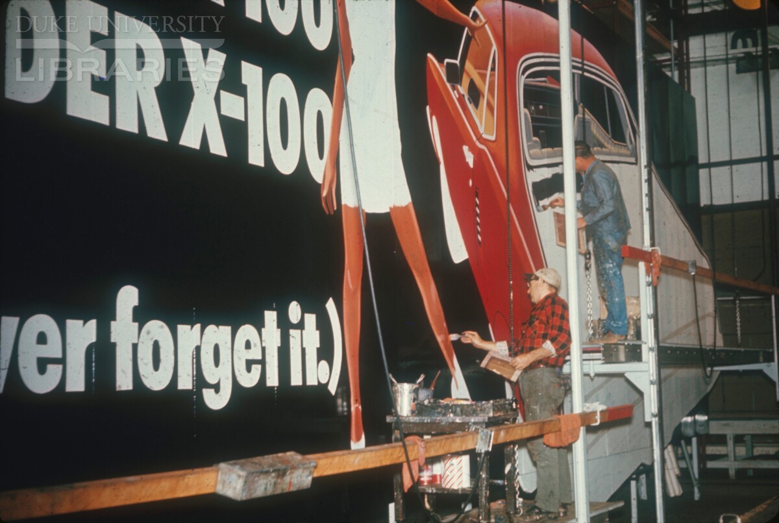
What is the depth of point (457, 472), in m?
6.03
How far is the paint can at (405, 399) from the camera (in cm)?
523.8
